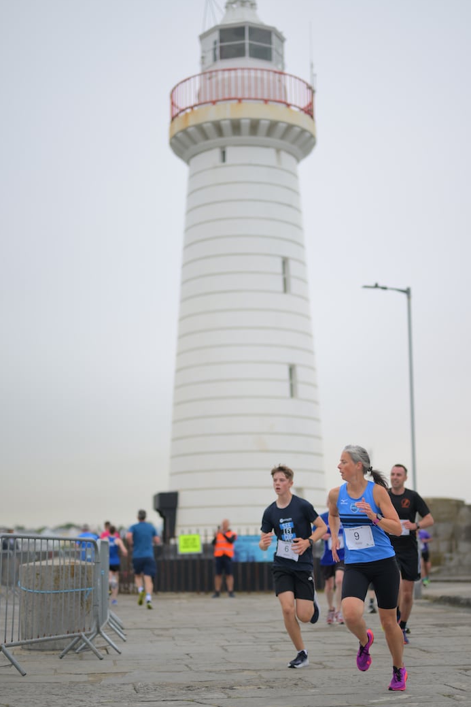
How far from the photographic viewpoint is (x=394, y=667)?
315 inches

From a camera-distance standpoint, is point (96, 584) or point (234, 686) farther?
point (96, 584)

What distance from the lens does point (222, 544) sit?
2425cm

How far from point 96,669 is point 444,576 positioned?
1949 cm

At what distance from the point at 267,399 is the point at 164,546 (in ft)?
15.2

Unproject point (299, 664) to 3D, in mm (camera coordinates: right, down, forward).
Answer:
(572, 2781, 9715)

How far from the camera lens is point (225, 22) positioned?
31.1m

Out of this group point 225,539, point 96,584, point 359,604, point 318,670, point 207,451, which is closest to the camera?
point 359,604

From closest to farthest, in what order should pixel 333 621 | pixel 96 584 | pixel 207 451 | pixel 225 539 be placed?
pixel 96 584 < pixel 333 621 < pixel 225 539 < pixel 207 451

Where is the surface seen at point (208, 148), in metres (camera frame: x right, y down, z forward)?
(-0.75, -5.80, 30.65)

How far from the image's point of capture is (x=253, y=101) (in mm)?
29879

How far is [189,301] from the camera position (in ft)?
98.2

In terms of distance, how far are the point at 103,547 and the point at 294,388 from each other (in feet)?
53.8

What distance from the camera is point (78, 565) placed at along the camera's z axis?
11739mm

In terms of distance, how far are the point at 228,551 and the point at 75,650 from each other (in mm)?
13027

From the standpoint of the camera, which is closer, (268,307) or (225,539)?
(225,539)

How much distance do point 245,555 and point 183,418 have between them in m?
4.45

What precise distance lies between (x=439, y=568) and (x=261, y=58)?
14971 millimetres

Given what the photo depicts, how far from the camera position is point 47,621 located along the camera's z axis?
11173mm

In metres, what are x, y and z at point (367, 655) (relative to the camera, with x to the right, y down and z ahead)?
(1.02, 2.34, 8.40)

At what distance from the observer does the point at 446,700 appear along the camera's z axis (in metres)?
7.39

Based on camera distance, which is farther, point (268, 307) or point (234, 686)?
point (268, 307)

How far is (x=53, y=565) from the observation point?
1136 centimetres
